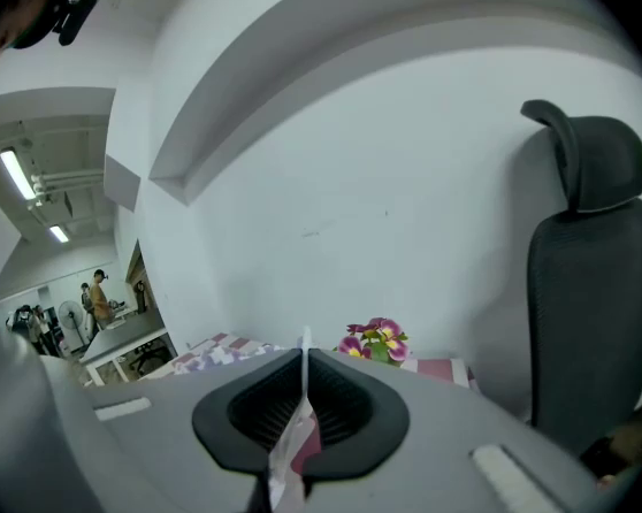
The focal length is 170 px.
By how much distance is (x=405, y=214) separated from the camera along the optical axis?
303 mm

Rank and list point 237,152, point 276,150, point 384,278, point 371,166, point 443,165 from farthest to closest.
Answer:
point 237,152 → point 276,150 → point 384,278 → point 371,166 → point 443,165

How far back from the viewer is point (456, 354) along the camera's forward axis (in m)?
0.291

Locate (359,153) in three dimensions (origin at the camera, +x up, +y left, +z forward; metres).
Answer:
(0.201, -0.078, 0.313)

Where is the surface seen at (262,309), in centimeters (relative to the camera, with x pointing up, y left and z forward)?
(-17.8, 19.1, 53.8)

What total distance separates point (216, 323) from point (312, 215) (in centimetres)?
67.9

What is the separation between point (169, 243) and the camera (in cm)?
57.1

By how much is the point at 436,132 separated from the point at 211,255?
784 mm

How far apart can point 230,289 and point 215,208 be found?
1.011ft

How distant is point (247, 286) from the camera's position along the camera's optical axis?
0.549m

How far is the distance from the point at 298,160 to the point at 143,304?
2.922 metres

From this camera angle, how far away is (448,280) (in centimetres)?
28.9

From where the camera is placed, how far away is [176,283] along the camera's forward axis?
572 mm

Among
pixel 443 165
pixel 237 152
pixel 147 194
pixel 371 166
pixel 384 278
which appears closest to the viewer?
pixel 443 165

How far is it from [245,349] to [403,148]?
2.102 ft

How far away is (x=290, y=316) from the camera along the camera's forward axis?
0.484 metres

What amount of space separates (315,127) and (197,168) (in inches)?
21.47

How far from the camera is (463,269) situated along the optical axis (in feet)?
0.897

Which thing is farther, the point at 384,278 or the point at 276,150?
the point at 276,150

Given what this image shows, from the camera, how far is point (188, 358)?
436 mm

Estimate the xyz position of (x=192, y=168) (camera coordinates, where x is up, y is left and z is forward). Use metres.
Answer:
(0.384, 0.533, 0.581)

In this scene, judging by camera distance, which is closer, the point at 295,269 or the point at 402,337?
the point at 402,337

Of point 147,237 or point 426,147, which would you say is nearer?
point 426,147
